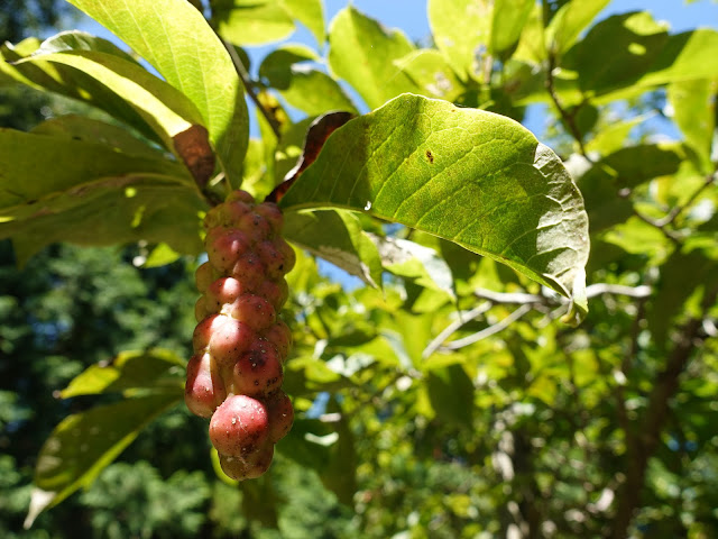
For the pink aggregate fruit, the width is 1.1 inches.
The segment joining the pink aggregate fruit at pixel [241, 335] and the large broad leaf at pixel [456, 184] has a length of 3.1 inches.
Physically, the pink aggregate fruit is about 3.4 inches in length.
